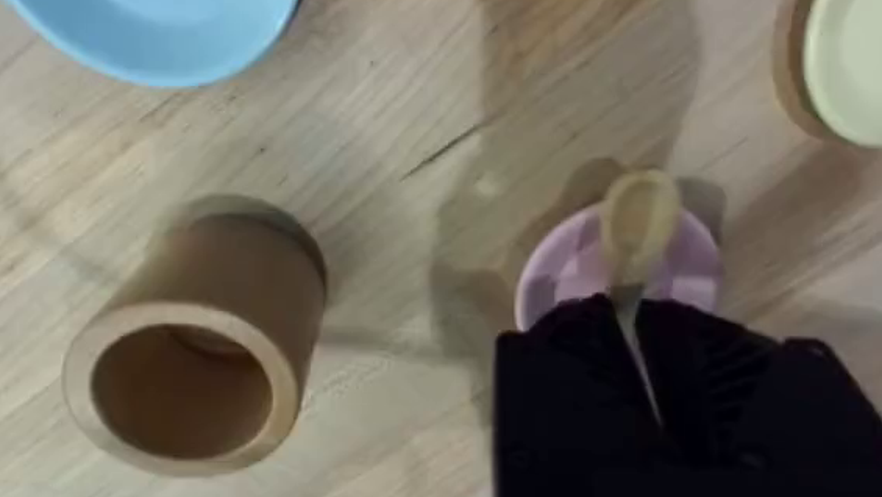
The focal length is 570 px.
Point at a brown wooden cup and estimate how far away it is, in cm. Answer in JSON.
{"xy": [188, 361], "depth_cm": 18.8}
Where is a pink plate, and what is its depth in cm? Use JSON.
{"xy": [565, 274], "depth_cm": 20.9}
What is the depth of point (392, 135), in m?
0.184
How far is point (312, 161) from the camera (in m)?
0.184
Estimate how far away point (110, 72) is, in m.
0.154
